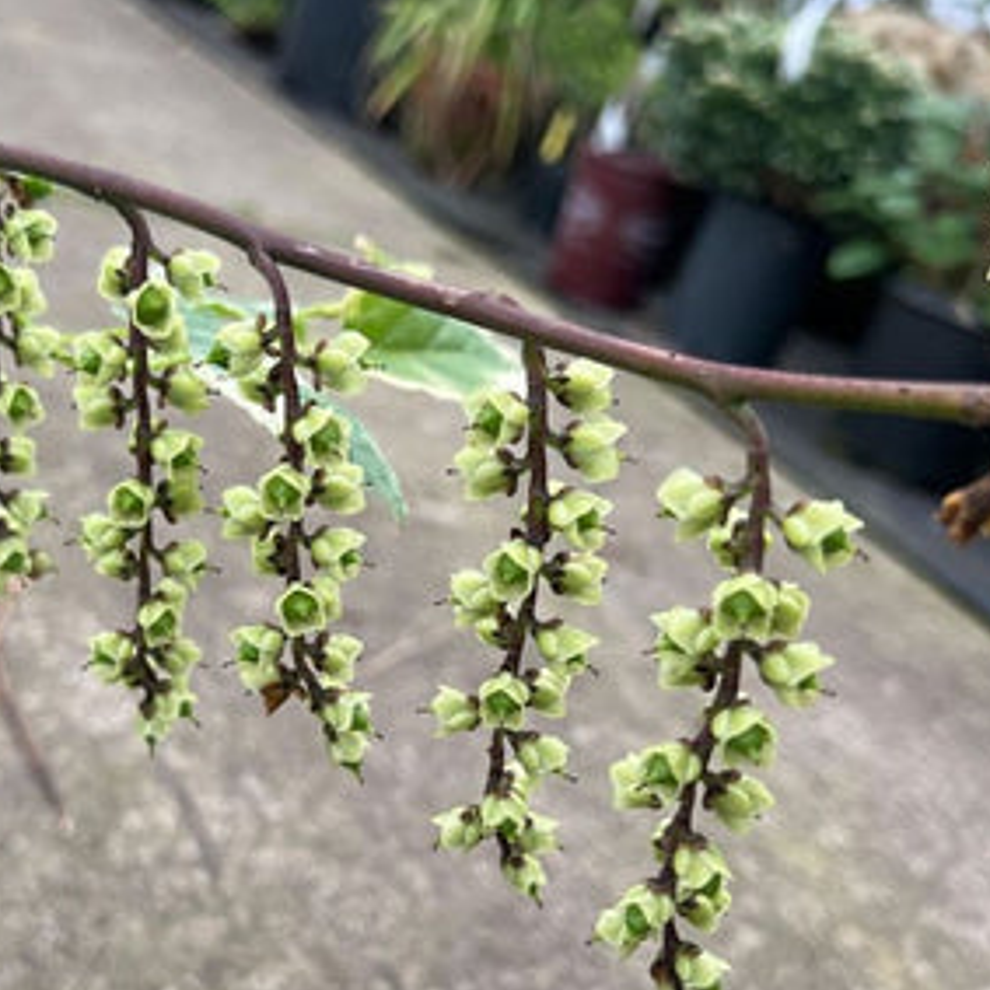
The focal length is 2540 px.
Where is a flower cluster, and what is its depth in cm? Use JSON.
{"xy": [522, 603], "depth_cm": 43.8}
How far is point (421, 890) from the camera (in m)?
0.754
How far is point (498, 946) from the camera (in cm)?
73.9
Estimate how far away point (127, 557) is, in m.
0.456
